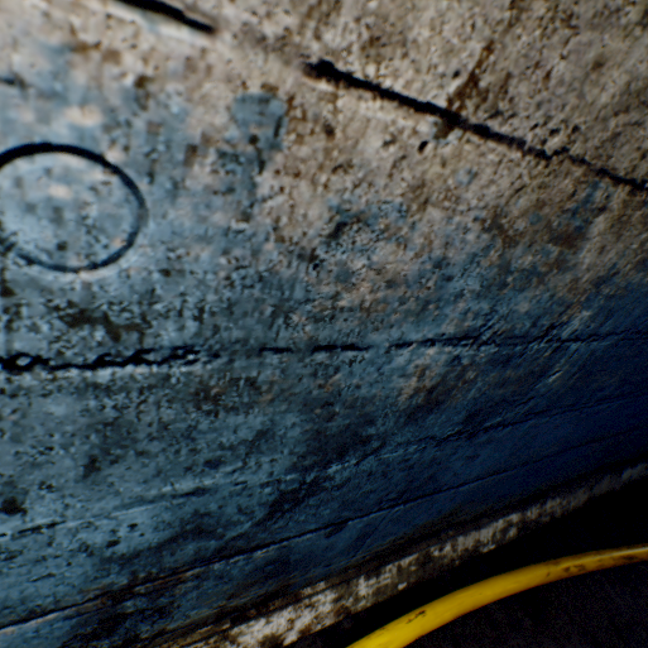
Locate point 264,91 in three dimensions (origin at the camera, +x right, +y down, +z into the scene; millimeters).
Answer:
(-49, -194, 328)

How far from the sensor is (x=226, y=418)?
1.99ft

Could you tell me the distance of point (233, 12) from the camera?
0.28 metres

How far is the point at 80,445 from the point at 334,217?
0.42 meters

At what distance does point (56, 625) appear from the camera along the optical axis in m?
0.83

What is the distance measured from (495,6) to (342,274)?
0.31 m

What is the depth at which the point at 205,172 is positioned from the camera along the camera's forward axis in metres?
0.35

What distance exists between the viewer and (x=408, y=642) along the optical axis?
148 centimetres

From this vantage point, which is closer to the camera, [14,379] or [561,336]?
[14,379]

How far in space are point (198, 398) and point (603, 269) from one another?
2.52 ft

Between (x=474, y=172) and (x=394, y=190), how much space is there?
0.11 m

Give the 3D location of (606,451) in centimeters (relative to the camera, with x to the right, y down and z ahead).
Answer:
(144, 64, 204)

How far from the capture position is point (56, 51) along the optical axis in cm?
27

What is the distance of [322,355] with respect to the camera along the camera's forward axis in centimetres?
60

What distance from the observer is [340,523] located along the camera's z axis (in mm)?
1111

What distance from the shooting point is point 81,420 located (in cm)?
50

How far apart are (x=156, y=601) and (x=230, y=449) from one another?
21.9 inches

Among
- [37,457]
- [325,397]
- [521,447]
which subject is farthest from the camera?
[521,447]

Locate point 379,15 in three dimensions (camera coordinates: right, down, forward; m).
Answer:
(0.05, -0.26, 0.32)

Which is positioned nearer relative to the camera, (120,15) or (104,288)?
(120,15)

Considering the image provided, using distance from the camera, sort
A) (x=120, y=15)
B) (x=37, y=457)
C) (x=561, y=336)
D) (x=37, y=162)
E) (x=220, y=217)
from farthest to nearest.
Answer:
1. (x=561, y=336)
2. (x=37, y=457)
3. (x=220, y=217)
4. (x=37, y=162)
5. (x=120, y=15)

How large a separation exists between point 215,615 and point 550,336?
3.81ft

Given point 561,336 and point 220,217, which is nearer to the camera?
point 220,217
